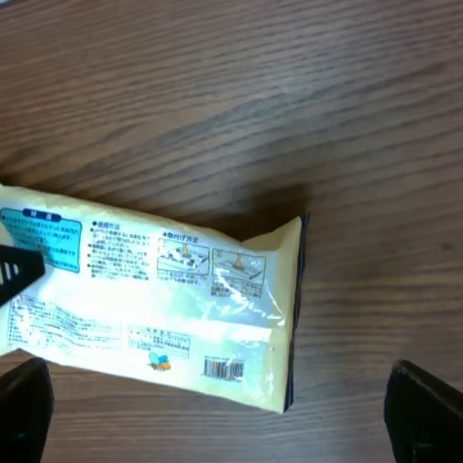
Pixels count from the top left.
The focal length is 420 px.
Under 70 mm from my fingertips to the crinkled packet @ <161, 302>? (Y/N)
N
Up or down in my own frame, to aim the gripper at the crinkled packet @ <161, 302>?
down
